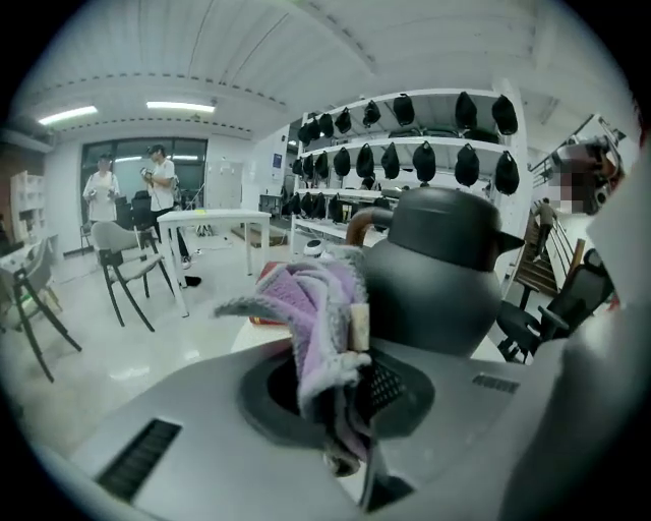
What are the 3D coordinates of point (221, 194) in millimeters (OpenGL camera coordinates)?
(-2742, 1619, -3287)

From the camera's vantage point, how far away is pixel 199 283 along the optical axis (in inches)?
53.59

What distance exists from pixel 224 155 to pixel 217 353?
4688 mm

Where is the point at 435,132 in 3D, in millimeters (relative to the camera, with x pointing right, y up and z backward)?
(835, 979, -845)

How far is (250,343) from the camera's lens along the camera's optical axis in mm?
194

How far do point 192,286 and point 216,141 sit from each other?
4089mm

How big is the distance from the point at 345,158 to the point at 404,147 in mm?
493

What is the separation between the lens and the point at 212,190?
10.207 ft

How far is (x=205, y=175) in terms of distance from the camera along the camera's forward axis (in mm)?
2967

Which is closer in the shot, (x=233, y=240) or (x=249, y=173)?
(x=233, y=240)

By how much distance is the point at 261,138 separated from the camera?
11.510 feet

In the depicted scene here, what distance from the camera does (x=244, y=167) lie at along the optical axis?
3664 mm

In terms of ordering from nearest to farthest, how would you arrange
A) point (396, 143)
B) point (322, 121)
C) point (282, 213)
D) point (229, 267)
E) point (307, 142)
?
point (396, 143)
point (322, 121)
point (307, 142)
point (229, 267)
point (282, 213)

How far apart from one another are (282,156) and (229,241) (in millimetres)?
3343

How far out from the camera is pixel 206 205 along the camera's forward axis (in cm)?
314.3

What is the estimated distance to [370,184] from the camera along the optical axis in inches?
104.42
